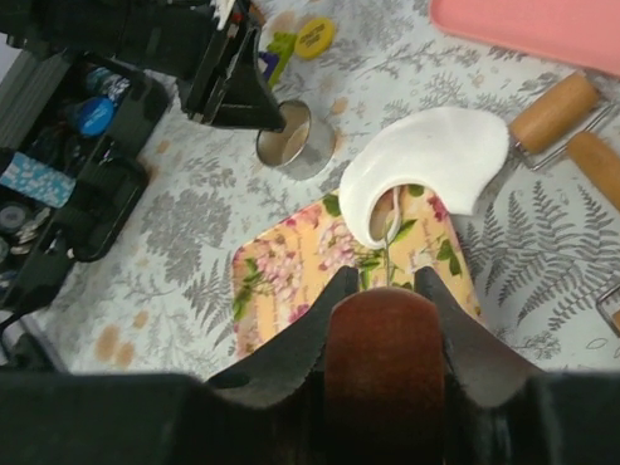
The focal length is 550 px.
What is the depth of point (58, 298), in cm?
67.3
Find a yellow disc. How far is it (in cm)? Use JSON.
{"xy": [316, 33], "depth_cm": 58.5}
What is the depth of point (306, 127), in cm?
50.7
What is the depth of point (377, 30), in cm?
53.9
